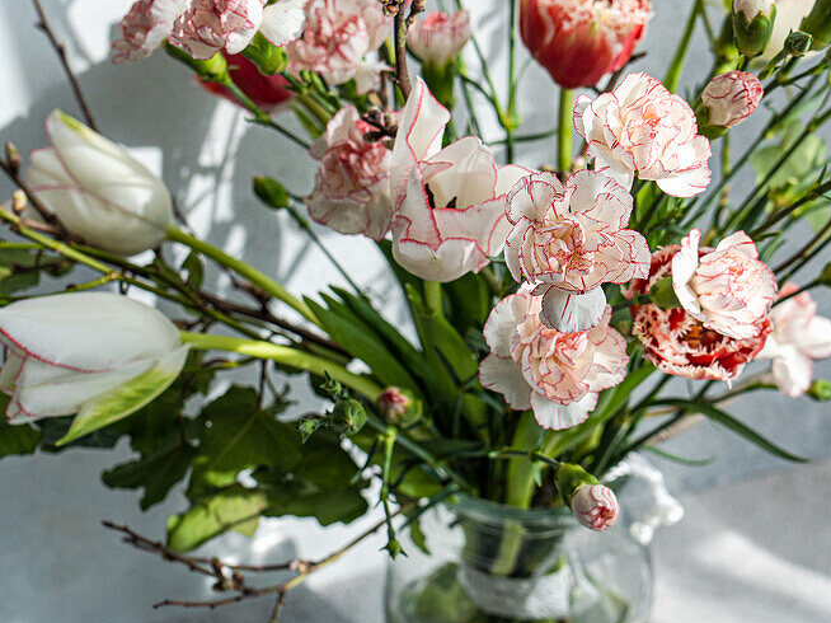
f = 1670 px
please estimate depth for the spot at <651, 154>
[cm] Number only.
58.3
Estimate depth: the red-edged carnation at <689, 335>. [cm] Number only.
63.0
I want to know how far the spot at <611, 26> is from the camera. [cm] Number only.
69.1
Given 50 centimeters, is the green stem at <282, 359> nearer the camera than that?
No.
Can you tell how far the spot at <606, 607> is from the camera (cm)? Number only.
85.7
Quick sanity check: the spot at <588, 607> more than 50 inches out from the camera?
No.
